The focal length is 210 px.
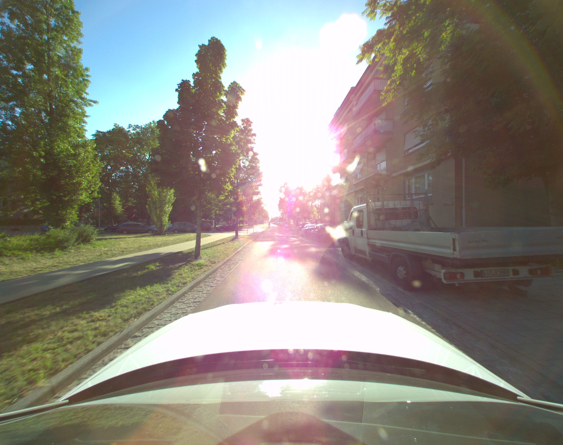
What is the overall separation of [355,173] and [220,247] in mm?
12489

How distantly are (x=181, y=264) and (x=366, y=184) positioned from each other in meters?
15.8

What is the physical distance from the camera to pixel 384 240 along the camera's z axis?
5613mm

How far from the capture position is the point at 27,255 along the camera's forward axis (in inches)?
305

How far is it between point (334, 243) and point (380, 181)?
20.7 feet

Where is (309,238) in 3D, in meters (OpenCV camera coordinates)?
(2.24, 1.62, 19.72)

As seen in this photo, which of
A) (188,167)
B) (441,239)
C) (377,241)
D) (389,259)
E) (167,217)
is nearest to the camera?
(441,239)

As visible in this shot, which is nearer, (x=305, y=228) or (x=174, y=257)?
(x=174, y=257)

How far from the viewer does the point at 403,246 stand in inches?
186

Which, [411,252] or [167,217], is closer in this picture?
[411,252]

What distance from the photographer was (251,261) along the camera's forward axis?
8.26 metres

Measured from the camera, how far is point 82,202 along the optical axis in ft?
54.5

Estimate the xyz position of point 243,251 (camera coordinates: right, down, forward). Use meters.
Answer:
(-2.21, 1.58, 11.02)

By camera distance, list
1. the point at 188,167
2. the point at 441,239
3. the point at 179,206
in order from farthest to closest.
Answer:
the point at 179,206 → the point at 188,167 → the point at 441,239

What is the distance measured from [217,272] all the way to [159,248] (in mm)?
7048

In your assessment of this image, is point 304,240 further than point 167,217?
No

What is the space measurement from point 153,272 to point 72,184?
53.0 feet

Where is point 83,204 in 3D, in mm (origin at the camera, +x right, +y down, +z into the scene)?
(-16551, -1359, 17309)

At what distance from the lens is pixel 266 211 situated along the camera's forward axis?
71.6 meters

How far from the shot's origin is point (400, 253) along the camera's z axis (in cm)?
490

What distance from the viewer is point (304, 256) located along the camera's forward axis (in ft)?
30.6

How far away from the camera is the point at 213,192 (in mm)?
8577

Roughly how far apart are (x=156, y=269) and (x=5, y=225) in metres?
51.7
